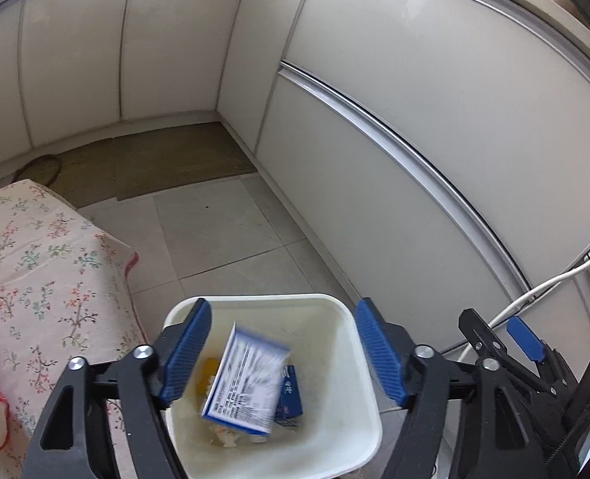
**Can you measure pixel [302, 198] to pixel [337, 366]?
(A) 42.4cm
(B) 123.7cm
(C) 72.4cm
(D) 24.8cm**
A

**In terms of distance from the camera, does pixel [278, 156] exceed pixel [322, 143]?
(A) No
(B) Yes**
B

**What's the camera depth reading for pixel [337, 366]?
(A) 20.8cm
(B) 14.3cm
(C) 30.3cm
(D) 9.8cm**
C

**What distance is pixel [249, 224] from the camera at?
(A) 69.6cm
(B) 107.1cm**
A

**Which one is closer to the lens, pixel [302, 198] or pixel [459, 380], in this image?
(A) pixel [459, 380]
(B) pixel [302, 198]**
A

